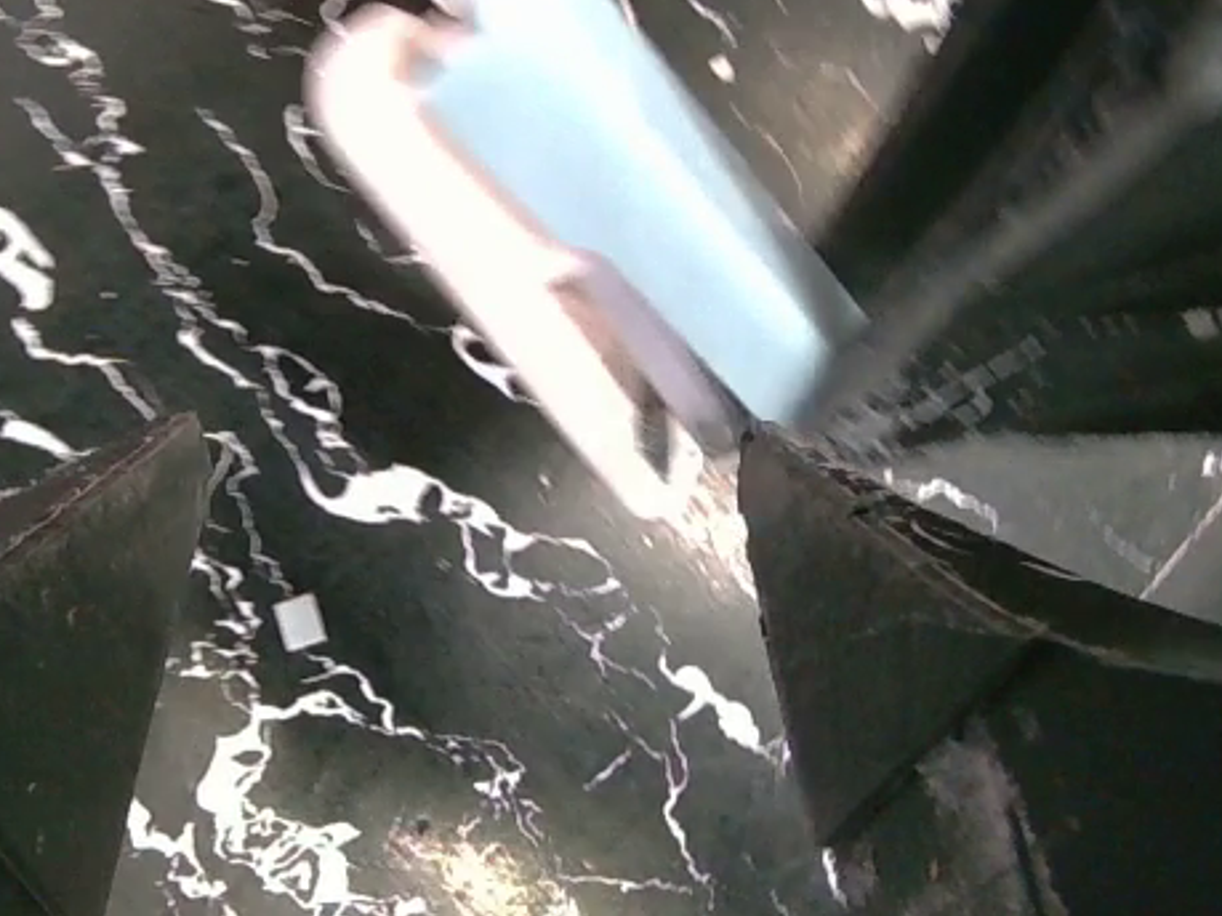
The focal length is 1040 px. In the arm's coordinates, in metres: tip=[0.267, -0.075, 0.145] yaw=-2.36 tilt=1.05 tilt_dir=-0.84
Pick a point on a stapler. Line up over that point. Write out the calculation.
Stapler: at (512, 129)
Spot straight below the gripper: (421, 474)
Error right in the image ~ 0.005 m
Error up in the image ~ 0.042 m
Image right, in the arm's axes = (cos(yaw), sin(yaw)) = (cos(-2.36), sin(-2.36)) = (-0.710, -0.704)
Image up, in the arm's axes = (-sin(yaw), cos(yaw)) = (0.704, -0.710)
Move = error right * image right + error up * image up = 0.005 * (-0.710, -0.704) + 0.042 * (0.704, -0.710) = (0.026, -0.033) m
Goal = tip + move = (0.267, -0.075) + (0.026, -0.033) = (0.293, -0.108) m
Distance to move = sqrt(0.026**2 + (-0.033)**2) = 0.042 m
Lined up before moving (within 0.02 m)? 0.042 >= 0.02, so no
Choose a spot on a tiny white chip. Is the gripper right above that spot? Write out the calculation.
Tiny white chip: at (299, 616)
Spot straight below the gripper: (421, 474)
Error right in the image ~ -0.031 m
Error up in the image ~ -0.037 m
Image right, in the arm's axes = (cos(yaw), sin(yaw)) = (cos(-2.36), sin(-2.36)) = (-0.710, -0.704)
Image up, in the arm's axes = (-sin(yaw), cos(yaw)) = (0.704, -0.710)
Move = error right * image right + error up * image up = -0.031 * (-0.710, -0.704) + (-0.037) * (0.704, -0.710) = (-0.004, 0.048) m
Goal = tip + move = (0.267, -0.075) + (-0.004, 0.048) = (0.263, -0.027) m
Distance to move = sqrt((-0.004)**2 + 0.048**2) = 0.048 m
Lined up (within 0.02 m)? 0.048 >= 0.02, so no
